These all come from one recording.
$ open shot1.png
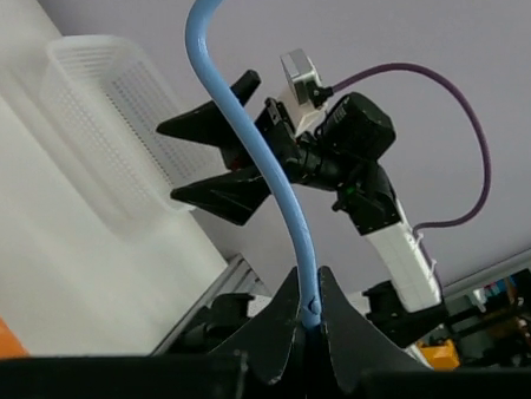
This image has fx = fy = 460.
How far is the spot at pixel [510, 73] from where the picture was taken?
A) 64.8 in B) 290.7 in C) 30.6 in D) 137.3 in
C) 30.6 in
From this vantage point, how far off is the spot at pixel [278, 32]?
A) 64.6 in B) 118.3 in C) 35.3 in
C) 35.3 in
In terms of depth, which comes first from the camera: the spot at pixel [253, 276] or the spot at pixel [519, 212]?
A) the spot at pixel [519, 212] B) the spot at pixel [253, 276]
A) the spot at pixel [519, 212]
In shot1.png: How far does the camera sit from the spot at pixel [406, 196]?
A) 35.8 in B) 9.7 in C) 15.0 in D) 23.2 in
A) 35.8 in
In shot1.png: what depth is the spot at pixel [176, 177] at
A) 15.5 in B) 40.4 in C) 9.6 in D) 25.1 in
B) 40.4 in
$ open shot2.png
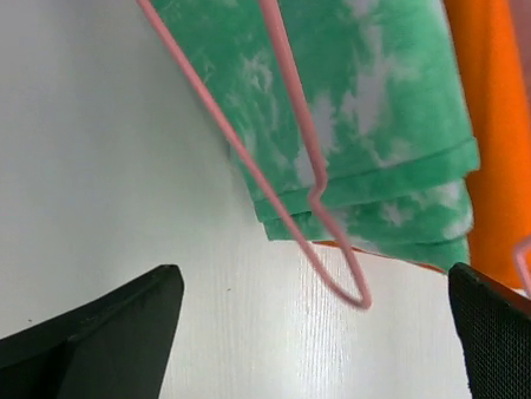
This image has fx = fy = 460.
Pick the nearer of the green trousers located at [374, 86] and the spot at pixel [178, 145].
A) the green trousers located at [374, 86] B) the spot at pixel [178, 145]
A) the green trousers located at [374, 86]
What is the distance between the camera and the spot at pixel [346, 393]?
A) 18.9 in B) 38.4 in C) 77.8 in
A) 18.9 in
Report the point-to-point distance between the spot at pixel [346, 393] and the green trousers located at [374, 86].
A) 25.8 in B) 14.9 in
B) 14.9 in
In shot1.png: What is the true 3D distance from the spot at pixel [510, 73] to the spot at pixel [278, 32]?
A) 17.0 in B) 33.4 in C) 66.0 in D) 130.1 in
A) 17.0 in
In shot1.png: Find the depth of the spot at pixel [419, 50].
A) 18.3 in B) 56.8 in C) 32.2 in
C) 32.2 in
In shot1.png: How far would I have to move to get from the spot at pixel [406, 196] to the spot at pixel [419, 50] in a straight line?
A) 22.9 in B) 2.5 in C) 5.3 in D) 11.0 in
D) 11.0 in
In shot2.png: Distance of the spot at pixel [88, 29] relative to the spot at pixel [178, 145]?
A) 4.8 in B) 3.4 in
A) 4.8 in
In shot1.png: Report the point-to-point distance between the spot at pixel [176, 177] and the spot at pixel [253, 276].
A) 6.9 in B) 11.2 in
B) 11.2 in
